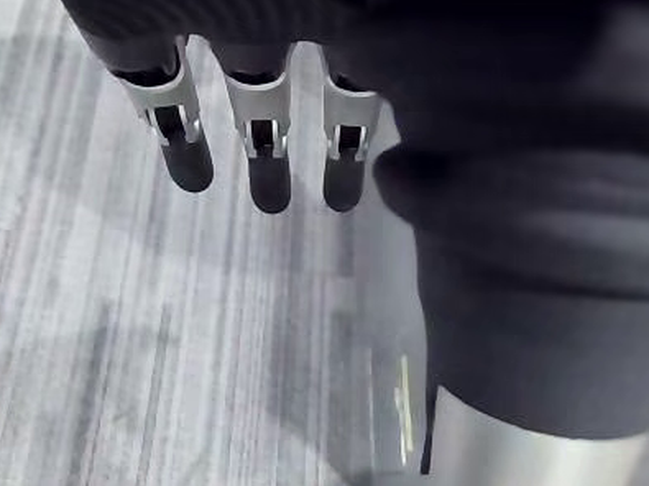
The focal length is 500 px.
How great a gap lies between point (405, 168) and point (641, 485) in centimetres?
23.5

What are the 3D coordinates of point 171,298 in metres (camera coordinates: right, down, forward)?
(-0.185, 0.068, 0.621)

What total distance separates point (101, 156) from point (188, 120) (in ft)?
1.882

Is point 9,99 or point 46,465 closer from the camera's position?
point 46,465

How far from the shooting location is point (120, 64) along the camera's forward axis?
0.121 metres

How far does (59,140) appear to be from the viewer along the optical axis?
26.60 inches

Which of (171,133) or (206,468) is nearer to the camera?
(171,133)

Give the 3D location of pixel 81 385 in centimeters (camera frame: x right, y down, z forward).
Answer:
(-26.9, 15.9, 57.1)

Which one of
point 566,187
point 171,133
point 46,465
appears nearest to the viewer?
point 566,187

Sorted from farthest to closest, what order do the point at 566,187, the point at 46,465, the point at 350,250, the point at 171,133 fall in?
1. the point at 350,250
2. the point at 46,465
3. the point at 171,133
4. the point at 566,187

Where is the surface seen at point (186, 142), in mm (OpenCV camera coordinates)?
(-45, -33, 171)

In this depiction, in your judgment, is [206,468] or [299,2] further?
[206,468]

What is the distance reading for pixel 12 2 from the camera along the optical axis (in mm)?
741

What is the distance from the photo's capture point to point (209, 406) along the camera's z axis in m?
0.579

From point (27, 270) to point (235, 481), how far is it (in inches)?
13.54

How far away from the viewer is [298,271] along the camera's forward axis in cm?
65.6

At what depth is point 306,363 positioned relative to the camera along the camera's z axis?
0.613 meters

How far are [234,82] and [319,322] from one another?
505 millimetres

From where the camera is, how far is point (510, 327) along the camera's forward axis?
5.1cm

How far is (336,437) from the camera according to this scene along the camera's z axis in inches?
23.01

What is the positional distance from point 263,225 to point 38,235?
263 mm

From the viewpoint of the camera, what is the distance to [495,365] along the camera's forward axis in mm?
54

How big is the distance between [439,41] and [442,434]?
0.155ft
